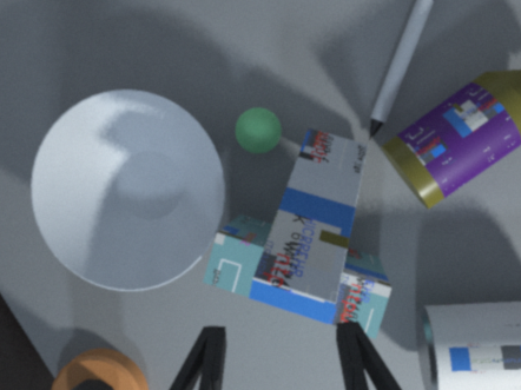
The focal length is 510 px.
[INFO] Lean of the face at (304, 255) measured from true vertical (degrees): 37°
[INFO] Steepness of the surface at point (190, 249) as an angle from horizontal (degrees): 52°
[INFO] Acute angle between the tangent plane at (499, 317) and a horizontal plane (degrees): 64°
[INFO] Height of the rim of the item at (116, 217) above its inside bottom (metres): 0.056m
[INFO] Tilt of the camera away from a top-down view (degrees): 10°
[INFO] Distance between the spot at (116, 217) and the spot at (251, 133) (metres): 0.154m
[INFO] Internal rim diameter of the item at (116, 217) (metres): 0.164m
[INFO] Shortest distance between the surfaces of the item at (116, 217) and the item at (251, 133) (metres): 0.028m
